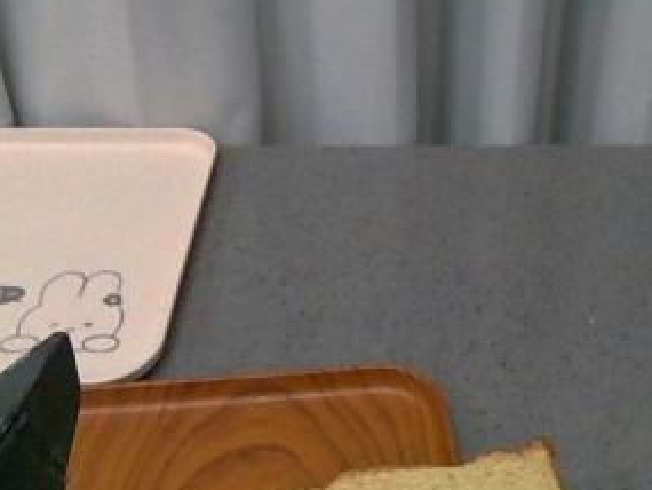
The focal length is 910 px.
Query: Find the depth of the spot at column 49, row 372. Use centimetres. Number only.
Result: 9.3
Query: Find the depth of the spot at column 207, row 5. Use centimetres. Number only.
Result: 64.2
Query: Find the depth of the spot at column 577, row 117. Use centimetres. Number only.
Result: 71.4
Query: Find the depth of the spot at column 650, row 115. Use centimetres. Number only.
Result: 68.7
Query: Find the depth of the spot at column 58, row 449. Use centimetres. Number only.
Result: 9.7
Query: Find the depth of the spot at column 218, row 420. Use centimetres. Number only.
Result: 47.6
